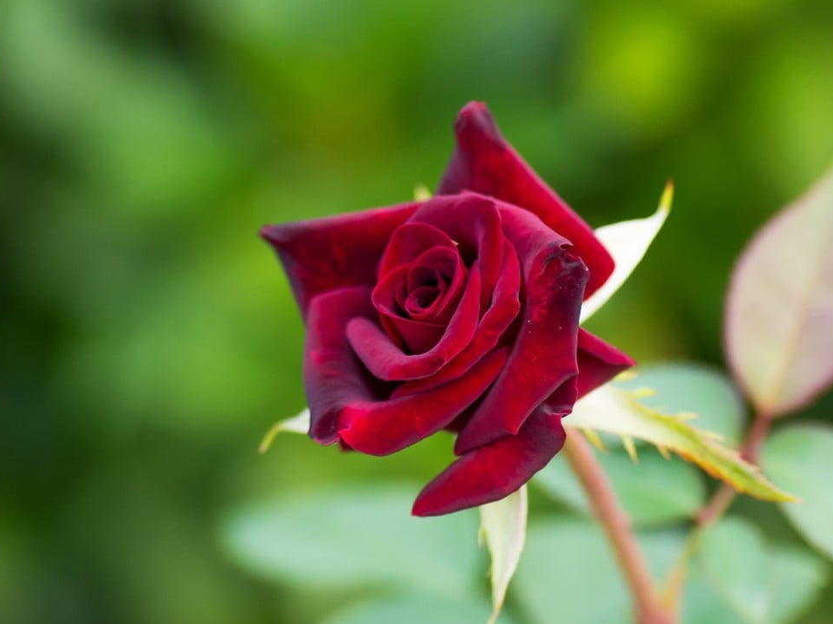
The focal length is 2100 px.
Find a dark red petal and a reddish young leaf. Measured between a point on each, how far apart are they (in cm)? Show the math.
Dark red petal: at (535, 333), depth ≈ 35.0 cm
Reddish young leaf: at (803, 294), depth ≈ 41.7 cm
Gap across the image ≈ 6.2 cm
Depth gap = 41.7 − 35.0 = 6.7 cm
Total distance = √(gap across the image² + depth gap²) = √(6.2² + 6.7²) = 9.1 cm
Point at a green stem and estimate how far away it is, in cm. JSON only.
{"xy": [620, 540], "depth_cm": 39.0}
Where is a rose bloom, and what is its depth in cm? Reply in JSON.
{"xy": [452, 320], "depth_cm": 34.9}
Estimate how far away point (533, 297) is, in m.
0.35
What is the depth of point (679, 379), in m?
0.43
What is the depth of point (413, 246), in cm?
36.7
